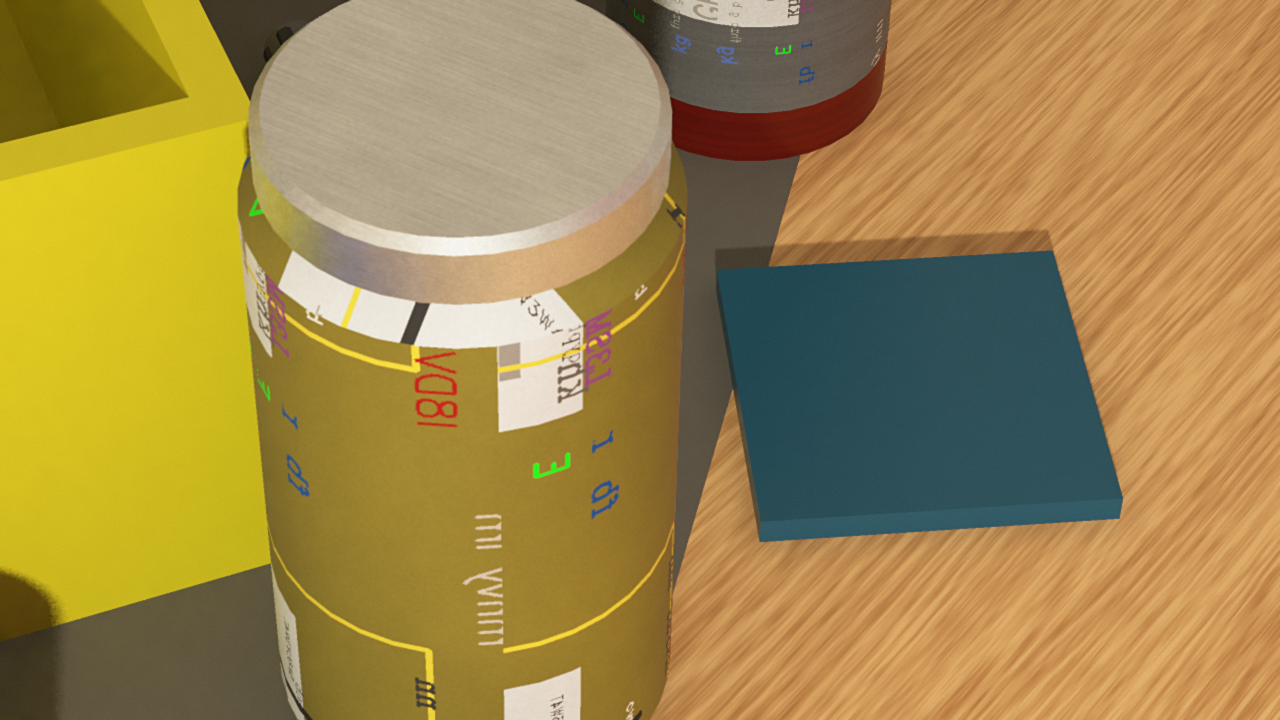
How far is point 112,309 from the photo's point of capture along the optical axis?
60.4cm

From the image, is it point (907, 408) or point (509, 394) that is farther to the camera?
point (907, 408)

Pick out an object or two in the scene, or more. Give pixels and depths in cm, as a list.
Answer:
- tile (913, 397): 69.8 cm

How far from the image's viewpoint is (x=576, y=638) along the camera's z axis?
0.592 metres

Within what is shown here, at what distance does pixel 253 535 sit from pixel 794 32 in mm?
176

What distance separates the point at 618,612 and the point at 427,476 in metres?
0.060

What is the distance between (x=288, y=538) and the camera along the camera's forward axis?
590 mm

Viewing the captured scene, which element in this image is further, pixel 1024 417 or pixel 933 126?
pixel 933 126

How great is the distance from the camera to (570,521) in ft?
1.865

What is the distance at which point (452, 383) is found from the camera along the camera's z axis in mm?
537

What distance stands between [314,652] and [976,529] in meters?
0.153

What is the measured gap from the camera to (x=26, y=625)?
25.70 inches

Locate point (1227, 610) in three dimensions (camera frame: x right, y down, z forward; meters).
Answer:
(0.122, 0.052, 0.665)

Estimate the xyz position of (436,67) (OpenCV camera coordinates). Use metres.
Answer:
(-0.035, -0.050, 0.551)

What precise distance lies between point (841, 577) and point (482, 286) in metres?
0.169

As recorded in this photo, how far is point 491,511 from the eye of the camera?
0.560 m

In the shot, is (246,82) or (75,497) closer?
(75,497)

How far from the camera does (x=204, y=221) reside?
1.962ft
